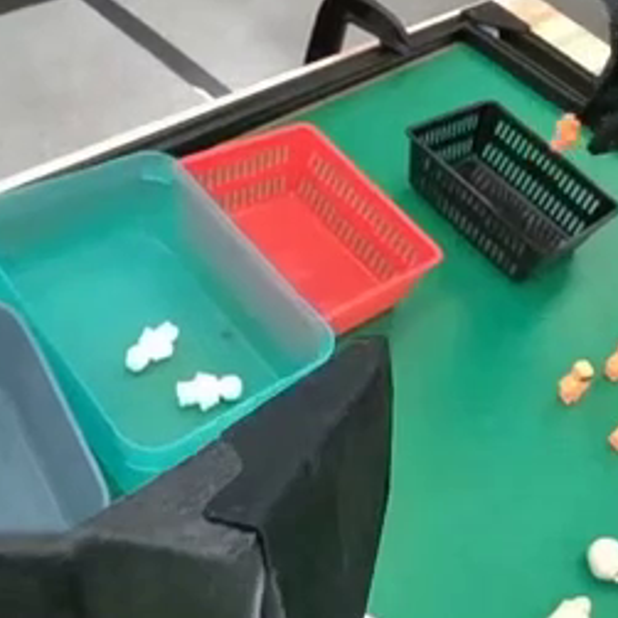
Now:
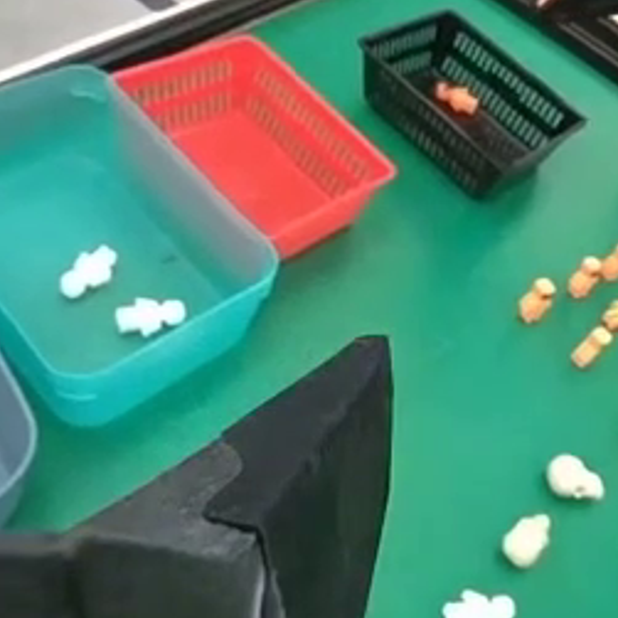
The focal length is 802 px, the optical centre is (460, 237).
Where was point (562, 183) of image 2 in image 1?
[598, 267]
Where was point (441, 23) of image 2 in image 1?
[483, 112]
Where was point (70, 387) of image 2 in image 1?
[137, 459]
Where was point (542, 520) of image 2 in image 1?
[583, 603]
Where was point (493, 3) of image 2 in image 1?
[531, 93]
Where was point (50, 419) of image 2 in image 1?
[113, 489]
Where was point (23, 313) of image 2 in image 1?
[95, 385]
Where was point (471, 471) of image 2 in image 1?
[513, 551]
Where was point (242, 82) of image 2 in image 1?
[297, 167]
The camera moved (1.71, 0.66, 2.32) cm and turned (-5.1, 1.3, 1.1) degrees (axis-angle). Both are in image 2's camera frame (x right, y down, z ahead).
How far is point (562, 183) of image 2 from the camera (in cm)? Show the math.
Same point in image 1: (598, 267)
Lens distortion: small
Corrected for the turn = (598, 267) rotated by (5.1, -1.3, -1.1) degrees = (579, 193)
Parallax in x = 579 - 562 = 17 px
Pixels from centre = 579 - 460 = 119 px
Depth = (focal length · move right - pixels from centre · move ahead) / parallax = (802 · 1.71 - 119 · 2.32) / 17 = (1371.42 - 276.08) / 17 = 1095.34 / 17 = 64.4 cm
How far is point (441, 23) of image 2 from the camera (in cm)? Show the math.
Same point in image 1: (483, 112)
Lens distortion: small
Corrected for the turn = (483, 112) rotated by (5.1, -1.3, -1.1) degrees = (462, 37)
Parallax in x = 462 - 441 = 21 px
Pixels from centre = 462 - 460 = 2 px
Depth = (focal length · move right - pixels from centre · move ahead) / parallax = (802 · 1.71 - 2 · 2.32) / 21 = (1371.42 - 4.64) / 21 = 1366.78 / 21 = 65.1 cm
